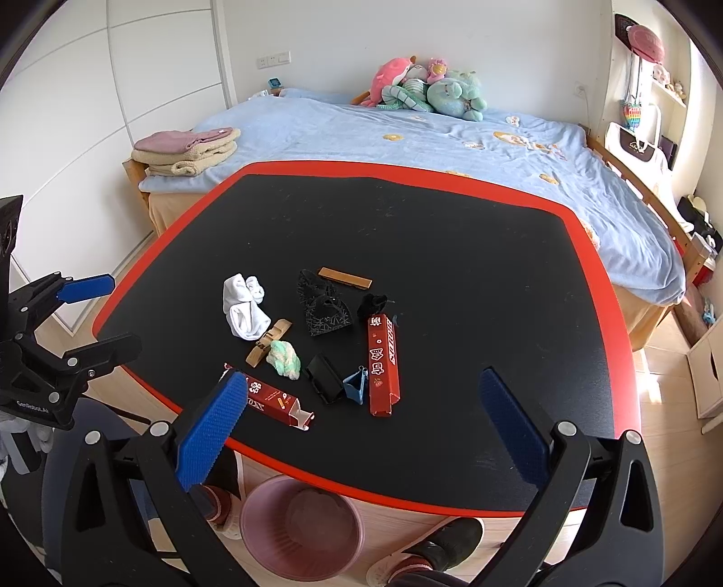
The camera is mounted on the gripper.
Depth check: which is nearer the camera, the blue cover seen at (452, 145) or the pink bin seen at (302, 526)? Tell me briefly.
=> The pink bin is closer to the camera.
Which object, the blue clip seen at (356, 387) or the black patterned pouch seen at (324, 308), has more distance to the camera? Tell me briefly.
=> Farther: the black patterned pouch
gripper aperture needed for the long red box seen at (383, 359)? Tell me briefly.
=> About 1.0in.
